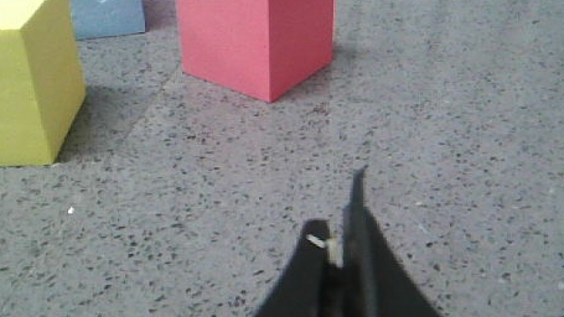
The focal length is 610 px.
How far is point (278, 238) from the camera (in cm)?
22.3
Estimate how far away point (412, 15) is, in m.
0.42
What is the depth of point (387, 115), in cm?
30.2
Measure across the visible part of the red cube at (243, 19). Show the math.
Actual size ≈ 8.2 cm
Opposite edges: (178, 18), (332, 22)
Size in the image = √((332 - 178)² + (22 - 18)²) = 154 px
